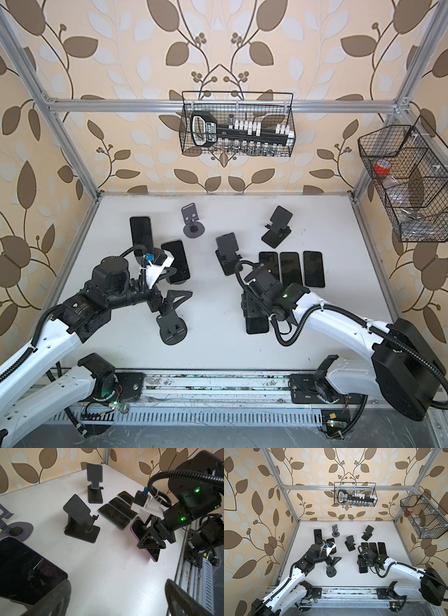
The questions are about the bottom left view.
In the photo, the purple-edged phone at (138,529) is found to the right of the gripper.
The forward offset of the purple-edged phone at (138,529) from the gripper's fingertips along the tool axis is 210 millimetres.
